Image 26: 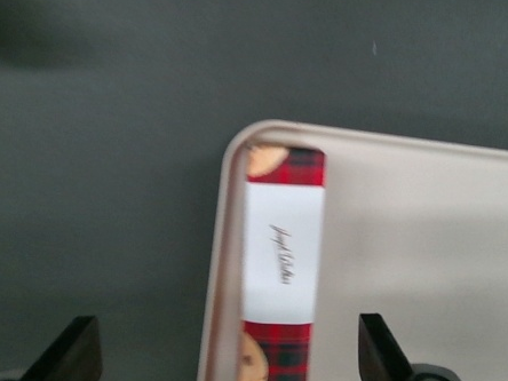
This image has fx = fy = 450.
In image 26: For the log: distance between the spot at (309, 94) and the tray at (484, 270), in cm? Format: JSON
{"answer_cm": 16.0}

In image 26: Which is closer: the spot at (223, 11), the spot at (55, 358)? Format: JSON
{"answer": "spot at (55, 358)"}

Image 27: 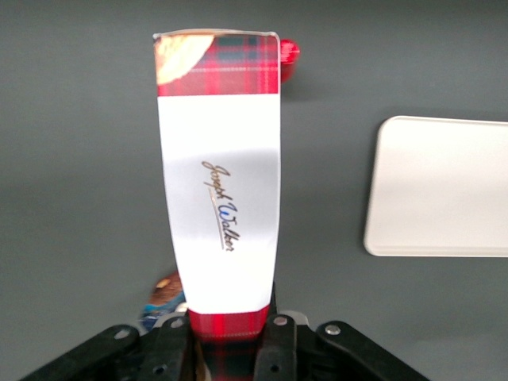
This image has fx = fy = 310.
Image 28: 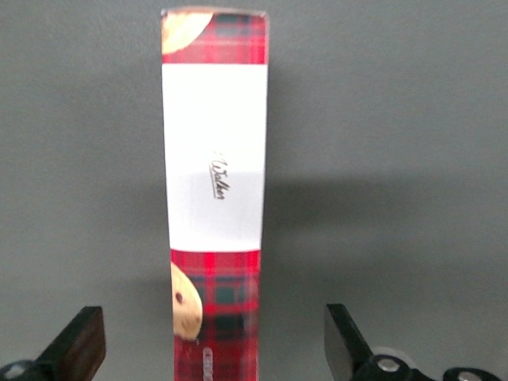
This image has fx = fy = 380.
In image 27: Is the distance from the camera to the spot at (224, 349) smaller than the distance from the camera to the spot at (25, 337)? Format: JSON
{"answer": true}

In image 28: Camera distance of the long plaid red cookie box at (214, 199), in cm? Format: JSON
{"answer_cm": 14.1}

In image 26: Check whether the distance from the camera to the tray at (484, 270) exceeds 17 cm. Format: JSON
{"answer": true}

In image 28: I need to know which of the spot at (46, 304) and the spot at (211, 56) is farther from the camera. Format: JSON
{"answer": "spot at (46, 304)"}

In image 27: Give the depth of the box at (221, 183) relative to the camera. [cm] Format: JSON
{"answer_cm": 9.8}

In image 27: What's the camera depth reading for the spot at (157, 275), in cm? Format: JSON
{"answer_cm": 54.7}

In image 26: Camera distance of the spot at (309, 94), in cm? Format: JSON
{"answer_cm": 26.7}

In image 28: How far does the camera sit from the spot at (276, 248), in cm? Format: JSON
{"answer_cm": 23.0}

